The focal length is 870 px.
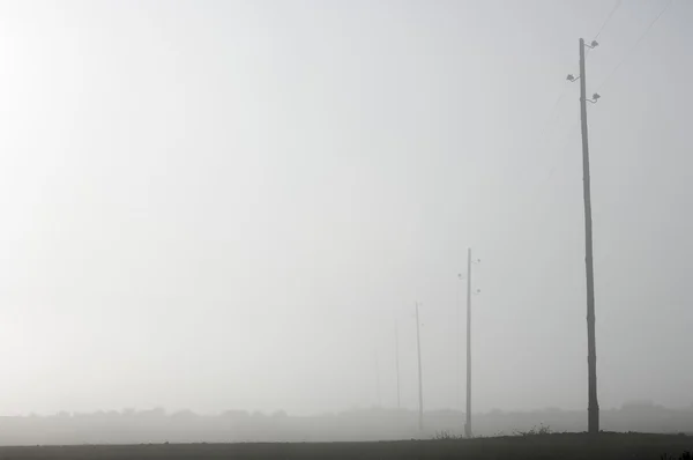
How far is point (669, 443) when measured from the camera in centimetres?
2742

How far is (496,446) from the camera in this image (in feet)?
90.7

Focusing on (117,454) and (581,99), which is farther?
(581,99)

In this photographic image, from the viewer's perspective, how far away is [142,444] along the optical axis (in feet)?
104

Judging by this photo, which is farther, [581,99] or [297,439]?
[297,439]

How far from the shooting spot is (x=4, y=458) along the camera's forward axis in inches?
1096

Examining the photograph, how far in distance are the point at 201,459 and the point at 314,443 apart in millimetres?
5416

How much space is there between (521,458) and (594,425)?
7.84 m

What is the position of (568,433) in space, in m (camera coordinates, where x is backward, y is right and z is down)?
(-31.03, 7.96, 7.30)

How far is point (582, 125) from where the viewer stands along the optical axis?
36.9 metres

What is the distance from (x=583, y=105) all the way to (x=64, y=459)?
2488cm

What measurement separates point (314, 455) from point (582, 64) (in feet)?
69.4

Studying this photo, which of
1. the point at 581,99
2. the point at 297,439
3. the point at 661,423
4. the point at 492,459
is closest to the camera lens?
the point at 492,459

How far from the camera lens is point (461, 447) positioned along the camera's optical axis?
28.0m

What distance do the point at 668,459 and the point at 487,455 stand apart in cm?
506

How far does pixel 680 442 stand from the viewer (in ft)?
91.4

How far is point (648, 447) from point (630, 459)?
2.49 meters

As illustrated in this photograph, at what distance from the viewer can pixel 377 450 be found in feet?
91.4

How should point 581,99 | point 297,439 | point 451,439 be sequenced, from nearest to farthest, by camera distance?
point 451,439 < point 581,99 < point 297,439

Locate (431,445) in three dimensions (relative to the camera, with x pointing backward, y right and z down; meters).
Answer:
(-29.08, 2.85, 7.23)

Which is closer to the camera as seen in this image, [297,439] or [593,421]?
[593,421]

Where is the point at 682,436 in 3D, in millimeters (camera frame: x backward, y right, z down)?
(-30406, 11775, 7235)

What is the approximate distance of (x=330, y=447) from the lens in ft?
95.3
